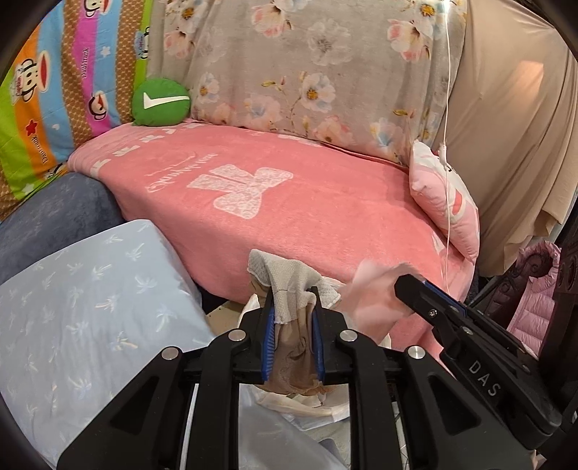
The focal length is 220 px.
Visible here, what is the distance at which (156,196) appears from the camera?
47.4cm

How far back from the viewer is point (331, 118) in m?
0.841

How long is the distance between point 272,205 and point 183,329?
1.105ft

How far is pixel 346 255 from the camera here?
43.2 centimetres

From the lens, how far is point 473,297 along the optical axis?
2.684 feet

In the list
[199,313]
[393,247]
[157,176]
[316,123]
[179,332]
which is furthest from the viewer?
[316,123]

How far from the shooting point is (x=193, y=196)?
479 millimetres

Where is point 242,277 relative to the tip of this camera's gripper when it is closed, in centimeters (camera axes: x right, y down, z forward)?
(-11.5, 5.8, 35.4)

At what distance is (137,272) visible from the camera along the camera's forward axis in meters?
0.344

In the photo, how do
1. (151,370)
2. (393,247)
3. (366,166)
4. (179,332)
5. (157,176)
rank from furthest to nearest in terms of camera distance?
(366,166), (157,176), (393,247), (179,332), (151,370)

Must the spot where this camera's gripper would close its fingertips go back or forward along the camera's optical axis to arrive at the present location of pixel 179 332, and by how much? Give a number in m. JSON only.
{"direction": "forward", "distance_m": 0.155}

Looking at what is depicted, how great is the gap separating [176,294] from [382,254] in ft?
1.360

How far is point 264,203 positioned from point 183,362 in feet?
1.532

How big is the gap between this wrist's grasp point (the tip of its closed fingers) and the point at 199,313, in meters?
0.268

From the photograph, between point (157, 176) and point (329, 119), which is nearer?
point (157, 176)

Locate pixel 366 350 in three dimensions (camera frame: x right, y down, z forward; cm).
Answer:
(2.5, 4.0, 6.7)

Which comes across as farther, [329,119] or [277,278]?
[329,119]

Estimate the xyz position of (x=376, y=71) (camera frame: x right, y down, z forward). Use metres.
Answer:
(0.322, -0.645, 0.646)

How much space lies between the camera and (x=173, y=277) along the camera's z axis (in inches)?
14.29

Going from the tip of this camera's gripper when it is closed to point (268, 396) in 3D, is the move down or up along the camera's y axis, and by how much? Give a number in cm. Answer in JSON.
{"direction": "down", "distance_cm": 16.8}

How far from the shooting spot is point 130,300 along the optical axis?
298 mm

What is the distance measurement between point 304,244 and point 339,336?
0.361 metres

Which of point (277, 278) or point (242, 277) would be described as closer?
point (277, 278)

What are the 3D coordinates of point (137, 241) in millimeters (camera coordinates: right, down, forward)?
(-344, 12, 402)

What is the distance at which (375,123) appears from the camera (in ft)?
2.591

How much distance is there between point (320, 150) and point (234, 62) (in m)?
0.600

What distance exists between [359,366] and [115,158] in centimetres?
91.4
